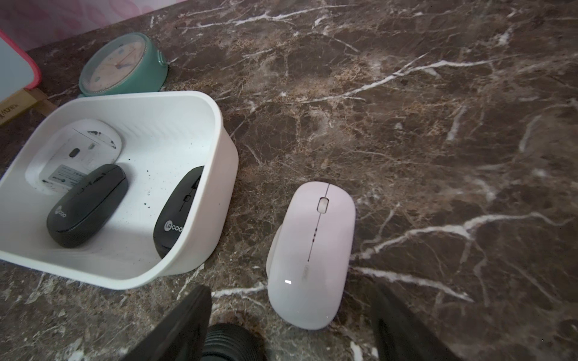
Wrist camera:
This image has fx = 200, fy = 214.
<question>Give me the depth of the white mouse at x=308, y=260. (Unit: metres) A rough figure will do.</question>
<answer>approximately 0.15 m</answer>
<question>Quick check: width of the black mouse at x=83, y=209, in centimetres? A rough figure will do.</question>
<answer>approximately 5 cm</answer>
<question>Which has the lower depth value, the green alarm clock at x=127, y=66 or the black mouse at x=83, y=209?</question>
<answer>the black mouse</answer>
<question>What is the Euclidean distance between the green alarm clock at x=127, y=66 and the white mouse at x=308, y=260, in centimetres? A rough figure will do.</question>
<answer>approximately 37 cm</answer>
